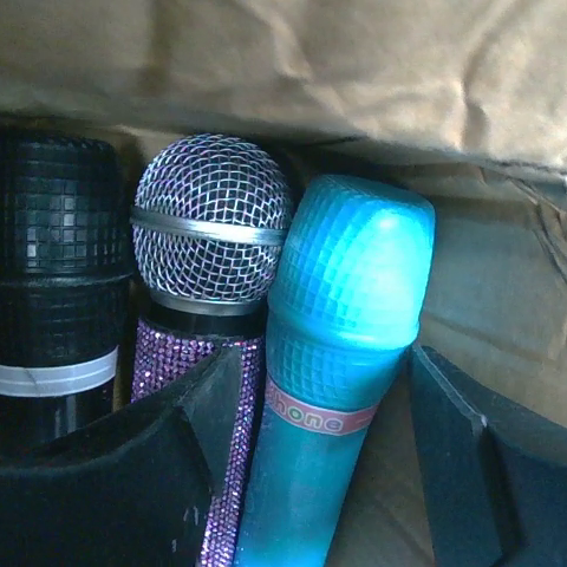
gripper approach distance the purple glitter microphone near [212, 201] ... 19 mm
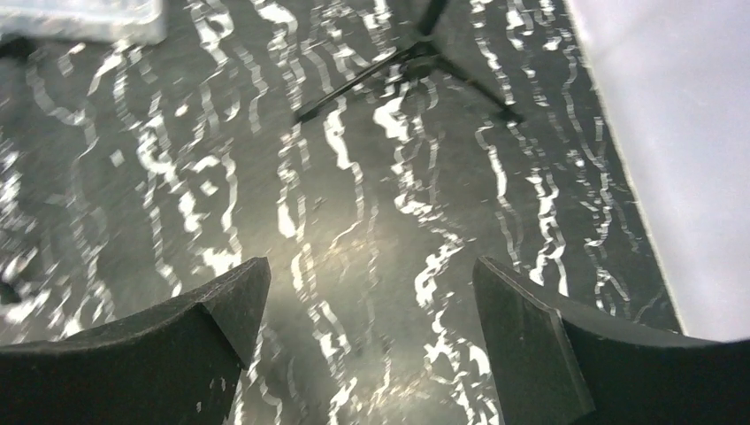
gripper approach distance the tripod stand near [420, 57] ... 225 mm
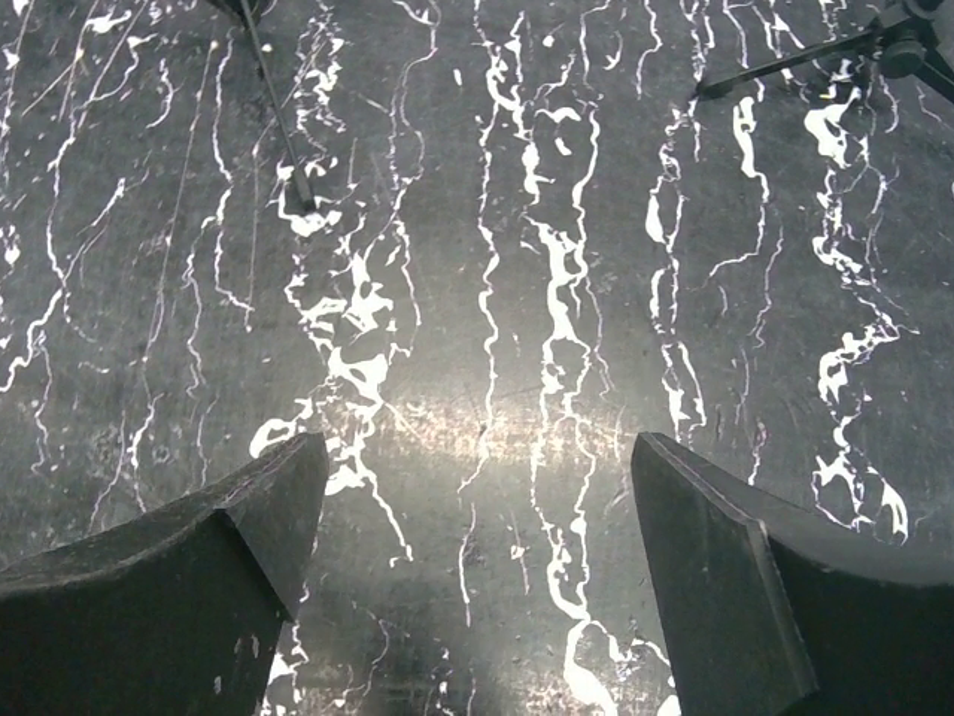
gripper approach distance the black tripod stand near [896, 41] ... 290 mm
